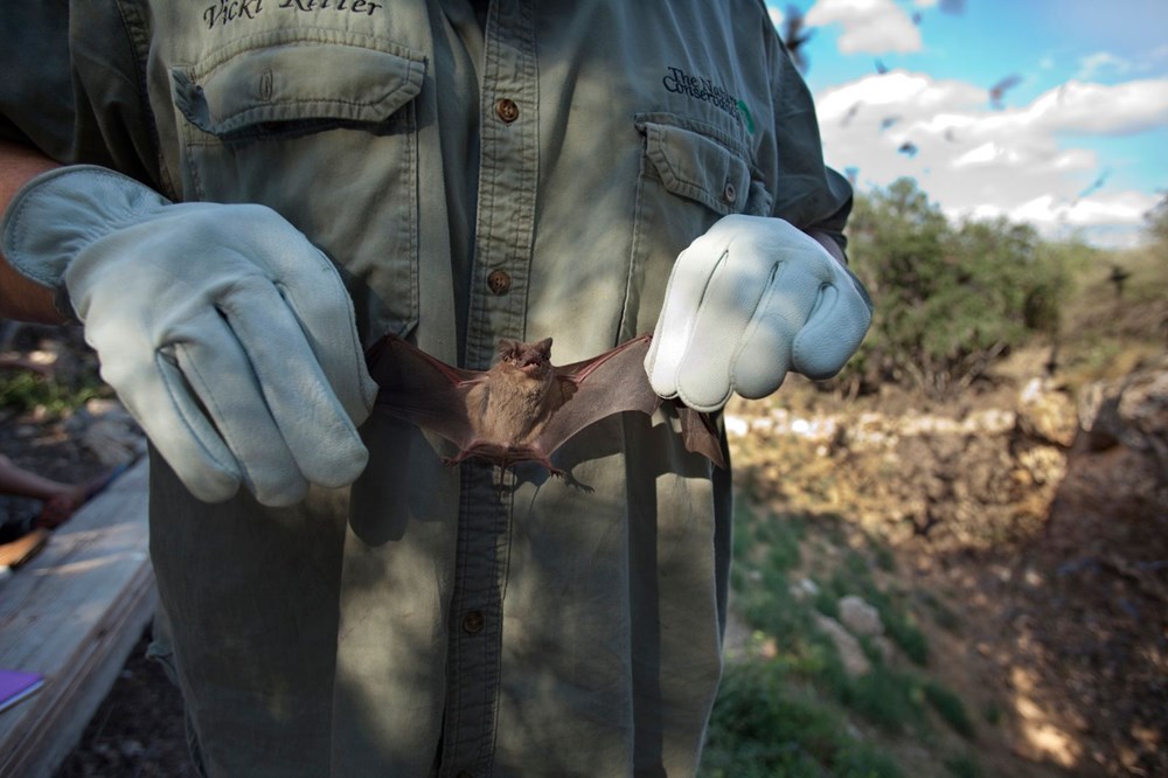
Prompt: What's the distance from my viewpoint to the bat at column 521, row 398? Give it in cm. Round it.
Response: 48 cm

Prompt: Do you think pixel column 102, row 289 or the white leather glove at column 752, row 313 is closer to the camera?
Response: pixel column 102, row 289

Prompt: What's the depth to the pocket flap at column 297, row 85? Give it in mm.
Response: 429 mm

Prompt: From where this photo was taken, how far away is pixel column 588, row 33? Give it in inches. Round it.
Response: 19 in

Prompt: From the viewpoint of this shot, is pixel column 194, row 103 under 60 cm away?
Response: yes

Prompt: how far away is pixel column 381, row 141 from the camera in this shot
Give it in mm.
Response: 440 mm

